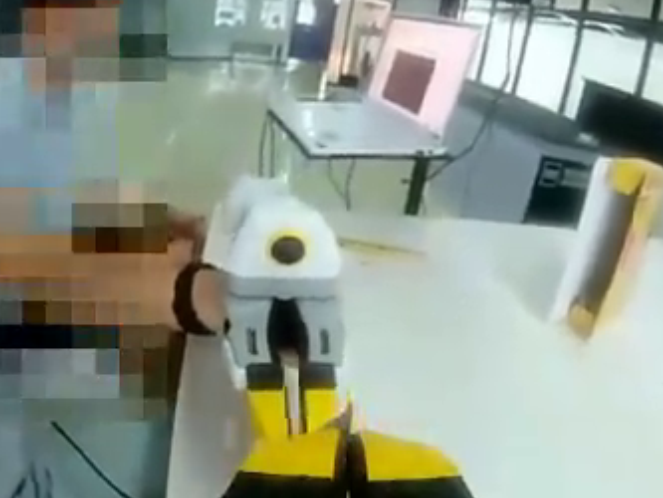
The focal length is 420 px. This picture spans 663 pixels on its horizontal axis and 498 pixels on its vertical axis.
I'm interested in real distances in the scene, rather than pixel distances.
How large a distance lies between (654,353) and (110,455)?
0.765 metres

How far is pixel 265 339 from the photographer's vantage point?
26.3 cm

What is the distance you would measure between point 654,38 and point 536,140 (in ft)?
6.481

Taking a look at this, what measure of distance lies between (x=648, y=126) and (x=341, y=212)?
308.3 centimetres

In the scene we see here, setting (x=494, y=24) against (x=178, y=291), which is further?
(x=494, y=24)

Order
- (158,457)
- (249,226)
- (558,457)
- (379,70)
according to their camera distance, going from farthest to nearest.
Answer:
(379,70), (158,457), (558,457), (249,226)

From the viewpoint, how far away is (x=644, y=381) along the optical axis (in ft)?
1.398

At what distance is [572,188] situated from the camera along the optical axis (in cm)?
211.3

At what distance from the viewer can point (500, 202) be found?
7.725 ft

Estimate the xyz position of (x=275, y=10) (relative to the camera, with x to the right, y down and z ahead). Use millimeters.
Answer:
(-663, -2688, 4181)

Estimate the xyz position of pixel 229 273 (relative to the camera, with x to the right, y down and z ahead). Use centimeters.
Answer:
(-7.0, 1.7, 28.3)

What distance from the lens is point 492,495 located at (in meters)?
0.296

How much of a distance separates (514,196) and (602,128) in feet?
5.192

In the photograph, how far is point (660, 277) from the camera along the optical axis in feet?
2.329

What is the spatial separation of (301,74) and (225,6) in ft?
4.025

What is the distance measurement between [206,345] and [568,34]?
4486 millimetres

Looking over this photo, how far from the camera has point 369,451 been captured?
9.3cm

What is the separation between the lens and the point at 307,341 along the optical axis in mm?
267

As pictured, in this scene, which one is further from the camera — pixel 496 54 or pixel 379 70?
pixel 496 54

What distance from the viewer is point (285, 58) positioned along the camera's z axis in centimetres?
442.1

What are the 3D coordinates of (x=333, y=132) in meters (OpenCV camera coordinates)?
(0.003, -0.210, 0.738)

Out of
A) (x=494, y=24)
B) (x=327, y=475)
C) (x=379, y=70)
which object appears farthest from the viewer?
(x=494, y=24)

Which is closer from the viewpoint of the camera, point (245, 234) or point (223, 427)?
point (245, 234)
